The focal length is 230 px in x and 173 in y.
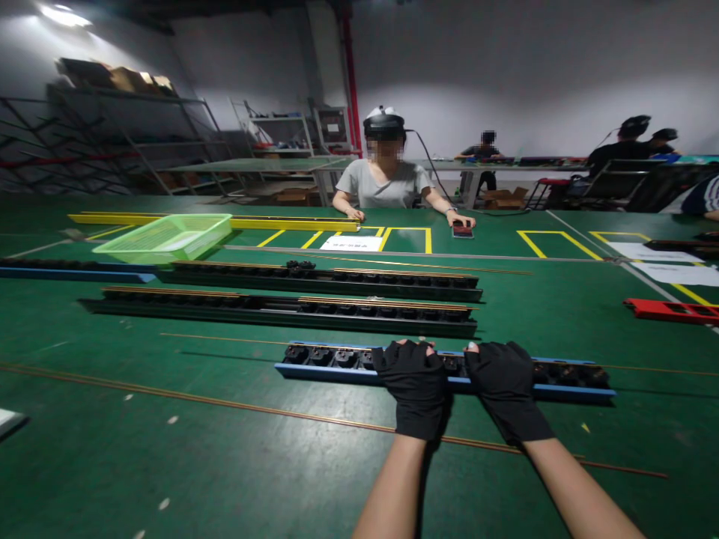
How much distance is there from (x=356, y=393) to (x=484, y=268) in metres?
0.550

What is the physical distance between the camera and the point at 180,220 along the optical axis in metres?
1.092

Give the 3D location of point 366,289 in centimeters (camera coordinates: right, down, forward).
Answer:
(2.0, 6.7, 59.7)

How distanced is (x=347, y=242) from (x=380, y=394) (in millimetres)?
689

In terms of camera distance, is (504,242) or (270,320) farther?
(504,242)

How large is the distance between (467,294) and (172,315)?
70.4cm

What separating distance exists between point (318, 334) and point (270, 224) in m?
0.749

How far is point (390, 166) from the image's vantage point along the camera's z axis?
114.1 centimetres

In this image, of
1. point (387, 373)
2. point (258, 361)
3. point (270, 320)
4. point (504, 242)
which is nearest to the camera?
point (387, 373)

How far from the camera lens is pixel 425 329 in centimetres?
46.6

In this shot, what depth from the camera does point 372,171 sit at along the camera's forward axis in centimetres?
121.8

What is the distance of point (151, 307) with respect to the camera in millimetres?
635

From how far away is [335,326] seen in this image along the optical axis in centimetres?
51.2

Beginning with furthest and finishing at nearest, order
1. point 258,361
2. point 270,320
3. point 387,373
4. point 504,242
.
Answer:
point 504,242, point 270,320, point 258,361, point 387,373

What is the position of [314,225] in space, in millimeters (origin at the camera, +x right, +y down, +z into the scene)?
(-183, -252, 1036)

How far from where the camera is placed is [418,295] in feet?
1.831

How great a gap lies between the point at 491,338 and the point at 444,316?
116mm

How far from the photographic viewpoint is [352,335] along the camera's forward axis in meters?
0.494

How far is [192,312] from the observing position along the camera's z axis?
59.7 cm

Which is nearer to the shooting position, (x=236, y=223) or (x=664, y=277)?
(x=664, y=277)

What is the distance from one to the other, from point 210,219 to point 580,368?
1.295 metres

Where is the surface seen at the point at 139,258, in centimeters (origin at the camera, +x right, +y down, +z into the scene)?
(-76.2, -5.1, 94.4)

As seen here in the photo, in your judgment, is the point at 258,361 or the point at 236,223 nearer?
the point at 258,361
